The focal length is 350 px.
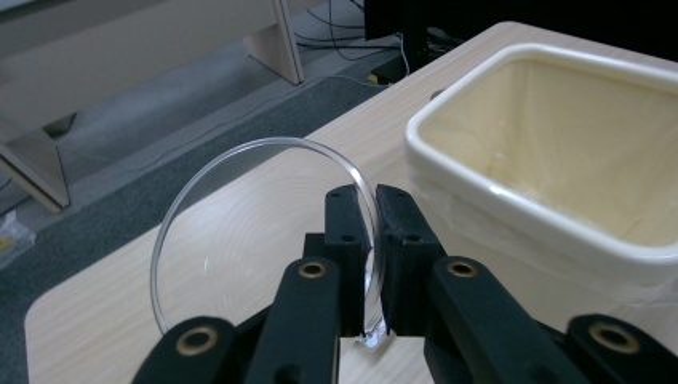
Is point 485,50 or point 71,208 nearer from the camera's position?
point 485,50

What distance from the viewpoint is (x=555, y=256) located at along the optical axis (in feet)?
0.579

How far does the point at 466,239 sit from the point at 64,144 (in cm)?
208.3

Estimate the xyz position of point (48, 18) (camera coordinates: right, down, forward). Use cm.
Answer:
(-93.3, -56.0, 110.9)

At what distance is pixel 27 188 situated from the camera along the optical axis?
4.257 ft

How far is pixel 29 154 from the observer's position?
1366mm

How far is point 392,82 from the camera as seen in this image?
1.622m

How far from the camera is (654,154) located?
24.6cm

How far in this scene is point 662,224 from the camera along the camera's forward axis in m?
0.243

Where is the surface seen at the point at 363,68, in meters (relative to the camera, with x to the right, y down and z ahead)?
(0.127, -0.640, 1.782)

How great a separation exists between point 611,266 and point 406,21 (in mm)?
1528

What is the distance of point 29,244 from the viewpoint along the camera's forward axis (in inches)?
51.22

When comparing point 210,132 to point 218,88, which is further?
point 218,88

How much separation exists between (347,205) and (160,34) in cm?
151.5

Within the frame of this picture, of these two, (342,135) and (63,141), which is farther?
(63,141)

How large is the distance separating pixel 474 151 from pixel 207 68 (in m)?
2.051

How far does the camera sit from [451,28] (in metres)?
1.499
